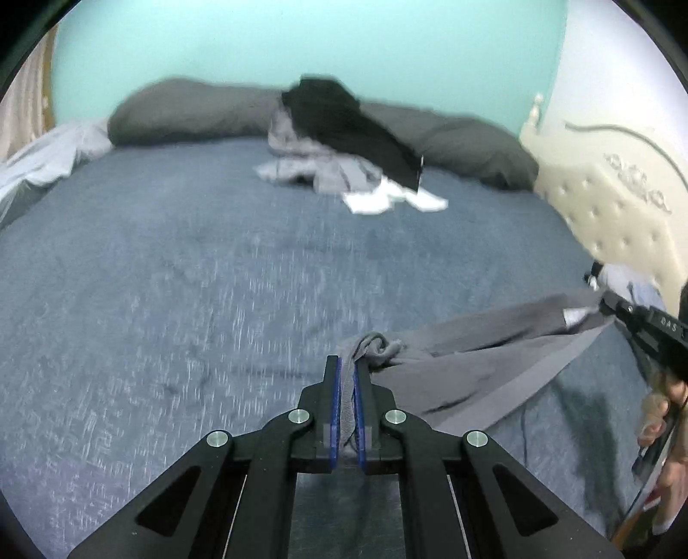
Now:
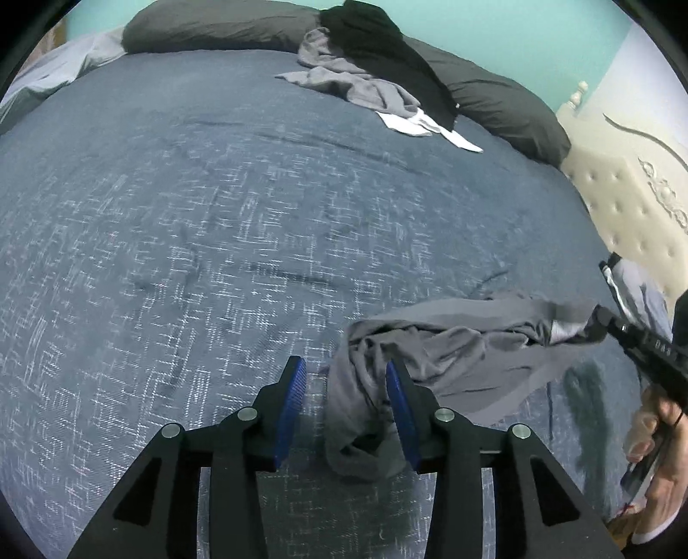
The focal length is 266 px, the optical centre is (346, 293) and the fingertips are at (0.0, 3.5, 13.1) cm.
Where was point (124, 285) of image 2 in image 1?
[155, 389]
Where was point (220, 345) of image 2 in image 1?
[231, 427]
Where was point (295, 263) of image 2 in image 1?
[278, 364]
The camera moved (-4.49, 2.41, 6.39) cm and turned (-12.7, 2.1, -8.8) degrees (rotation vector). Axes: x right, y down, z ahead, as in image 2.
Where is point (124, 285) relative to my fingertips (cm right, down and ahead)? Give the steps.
Match in image 1: (155, 389)
Lens distortion: too large to triangulate
Depth ≈ 13.6 cm
Right of the camera ≈ -15.3 cm
Down from the camera ≈ -0.6 cm
Offset = (right, down, depth) - fingertips = (-15.3, -0.6, 13.6) - (0.0, 3.5, 13.1) = (-15.3, -4.1, 0.5) cm
Between the fingers? no
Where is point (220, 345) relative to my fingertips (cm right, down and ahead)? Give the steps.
Match in image 1: (231, 427)
Lens distortion: too large to triangulate
Depth ≈ 14.8 cm
Right of the camera ≈ -7.7 cm
Down from the camera ≈ 3.2 cm
Offset = (right, down, depth) - fingertips = (-7.7, 3.2, 14.8) - (0.0, 3.5, 13.1) = (-7.7, -0.3, 1.7) cm
Between the fingers? no
